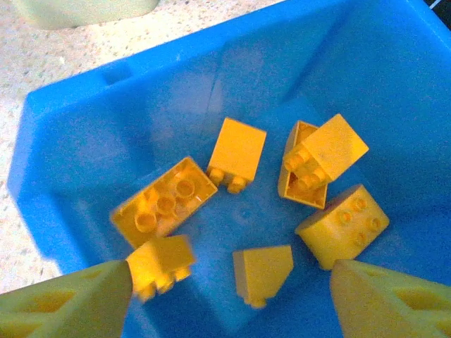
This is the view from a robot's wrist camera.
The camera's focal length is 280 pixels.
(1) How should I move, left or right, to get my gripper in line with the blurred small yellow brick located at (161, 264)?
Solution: left
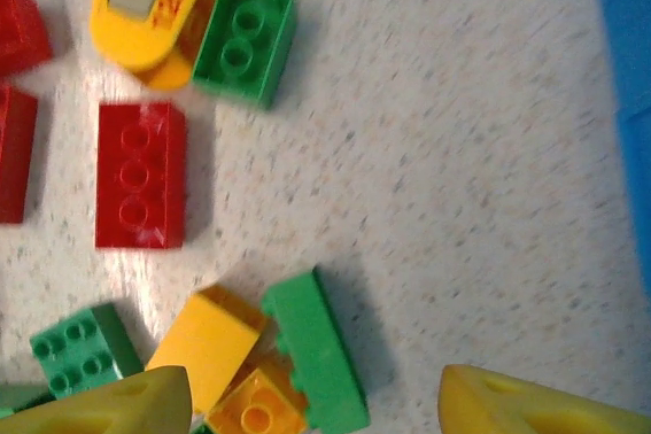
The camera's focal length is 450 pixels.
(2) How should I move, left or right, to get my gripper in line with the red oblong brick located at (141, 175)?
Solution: left
